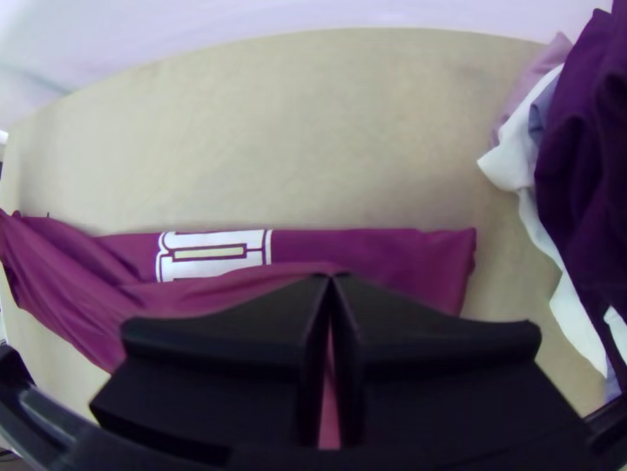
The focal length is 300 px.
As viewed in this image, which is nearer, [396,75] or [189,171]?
[396,75]

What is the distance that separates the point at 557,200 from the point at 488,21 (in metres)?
0.226

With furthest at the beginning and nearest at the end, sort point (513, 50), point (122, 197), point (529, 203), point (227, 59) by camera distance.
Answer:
point (122, 197)
point (227, 59)
point (513, 50)
point (529, 203)

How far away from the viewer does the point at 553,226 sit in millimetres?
121

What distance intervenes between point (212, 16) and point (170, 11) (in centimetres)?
6.2

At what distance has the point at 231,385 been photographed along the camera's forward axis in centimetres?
4.0

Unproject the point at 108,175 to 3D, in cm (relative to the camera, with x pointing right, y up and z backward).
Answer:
(-21.7, 5.5, -25.6)

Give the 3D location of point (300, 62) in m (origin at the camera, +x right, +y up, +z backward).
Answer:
(-0.012, 0.131, -0.201)

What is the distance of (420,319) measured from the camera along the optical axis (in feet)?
0.177

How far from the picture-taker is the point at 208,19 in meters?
0.257

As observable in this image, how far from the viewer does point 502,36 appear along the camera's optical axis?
0.521 ft

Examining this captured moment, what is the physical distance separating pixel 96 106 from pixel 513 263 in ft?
1.465

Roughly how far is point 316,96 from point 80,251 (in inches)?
10.49

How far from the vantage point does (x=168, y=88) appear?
23.5 centimetres

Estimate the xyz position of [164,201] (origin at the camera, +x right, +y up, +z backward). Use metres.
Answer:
(-0.128, 0.025, -0.233)

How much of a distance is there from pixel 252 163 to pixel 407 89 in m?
0.123

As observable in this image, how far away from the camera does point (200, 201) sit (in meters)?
0.223

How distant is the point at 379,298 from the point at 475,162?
0.491 ft

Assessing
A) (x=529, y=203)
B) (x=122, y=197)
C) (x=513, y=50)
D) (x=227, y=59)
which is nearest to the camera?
(x=529, y=203)

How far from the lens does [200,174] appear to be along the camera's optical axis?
0.223 meters

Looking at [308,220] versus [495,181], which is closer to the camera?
[495,181]

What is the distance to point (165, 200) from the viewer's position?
0.763 ft
